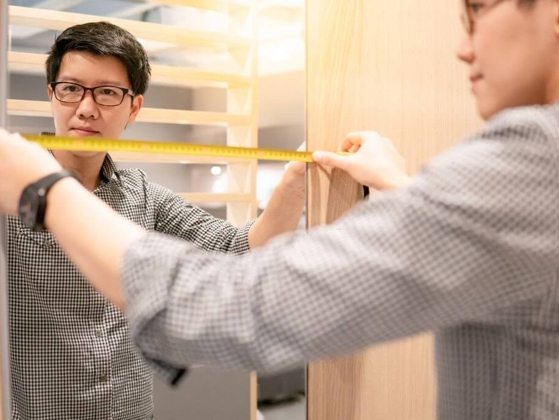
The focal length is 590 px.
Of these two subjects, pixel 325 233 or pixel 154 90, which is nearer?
pixel 325 233

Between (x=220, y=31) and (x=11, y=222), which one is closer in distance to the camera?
(x=11, y=222)

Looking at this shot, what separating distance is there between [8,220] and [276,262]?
2.16ft

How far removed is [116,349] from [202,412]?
257 mm

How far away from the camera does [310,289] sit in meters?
0.62

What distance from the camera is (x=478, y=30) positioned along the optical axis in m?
0.73

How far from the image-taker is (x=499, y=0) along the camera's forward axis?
70 cm

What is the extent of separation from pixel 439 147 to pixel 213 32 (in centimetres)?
56

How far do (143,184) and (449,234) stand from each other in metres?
0.82

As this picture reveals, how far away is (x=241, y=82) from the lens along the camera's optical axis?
1382 millimetres

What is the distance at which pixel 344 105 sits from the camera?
1.42 metres

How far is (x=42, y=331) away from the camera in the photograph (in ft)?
3.64

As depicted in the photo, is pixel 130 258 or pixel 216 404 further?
pixel 216 404

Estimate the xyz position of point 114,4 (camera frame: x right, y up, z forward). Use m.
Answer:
(-0.33, 0.41, 1.19)

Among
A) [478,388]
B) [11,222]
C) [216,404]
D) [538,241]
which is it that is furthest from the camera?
[216,404]

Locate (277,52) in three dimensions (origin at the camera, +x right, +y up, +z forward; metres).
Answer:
(-0.01, 0.38, 1.43)

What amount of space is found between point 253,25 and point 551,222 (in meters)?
0.98

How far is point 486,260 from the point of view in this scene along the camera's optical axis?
60 cm

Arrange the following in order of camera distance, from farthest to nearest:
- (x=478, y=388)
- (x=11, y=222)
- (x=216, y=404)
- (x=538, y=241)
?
(x=216, y=404), (x=11, y=222), (x=478, y=388), (x=538, y=241)

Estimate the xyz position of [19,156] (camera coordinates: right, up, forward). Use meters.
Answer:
(-0.32, 0.07, 0.74)

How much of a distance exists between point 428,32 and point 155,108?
601 millimetres

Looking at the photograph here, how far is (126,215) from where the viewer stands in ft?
4.15

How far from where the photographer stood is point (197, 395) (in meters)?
1.30
